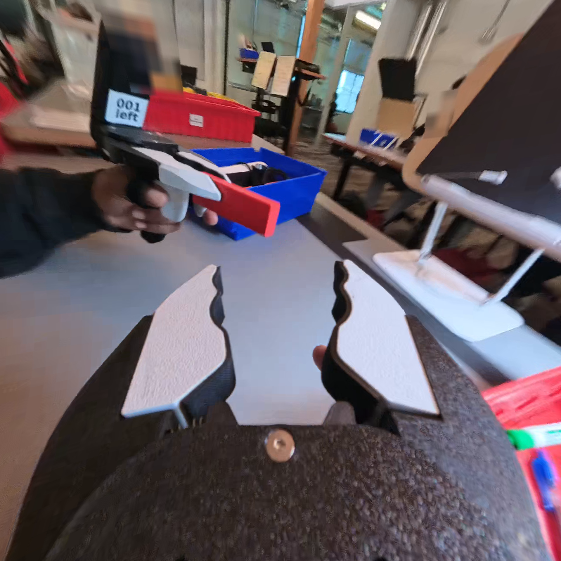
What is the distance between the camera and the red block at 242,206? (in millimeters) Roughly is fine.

Approximately 205 mm.

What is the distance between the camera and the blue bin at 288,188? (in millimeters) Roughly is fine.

Approximately 460 mm.

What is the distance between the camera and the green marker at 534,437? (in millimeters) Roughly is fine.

Approximately 222 mm.

